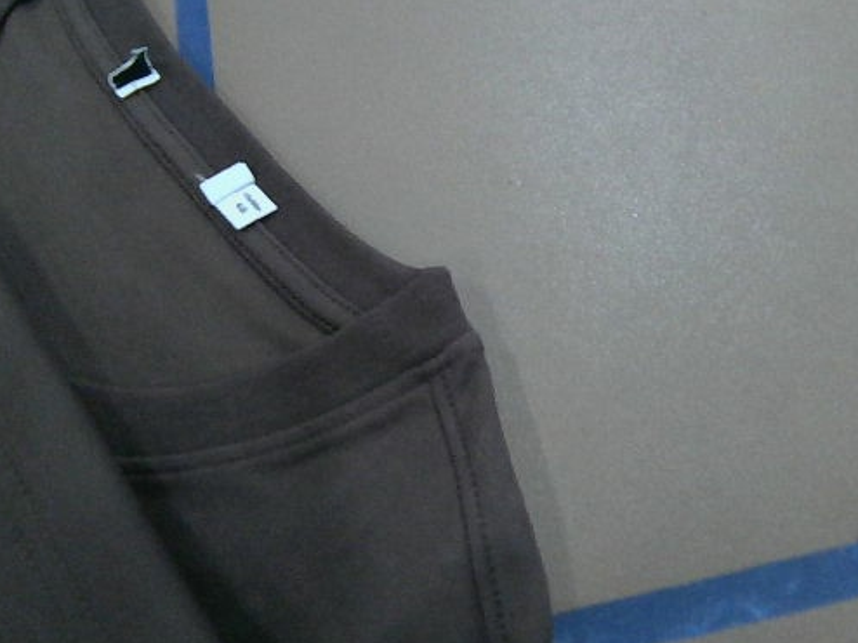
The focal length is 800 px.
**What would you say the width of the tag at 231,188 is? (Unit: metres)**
0.011 metres

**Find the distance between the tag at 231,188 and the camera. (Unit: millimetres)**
212 millimetres

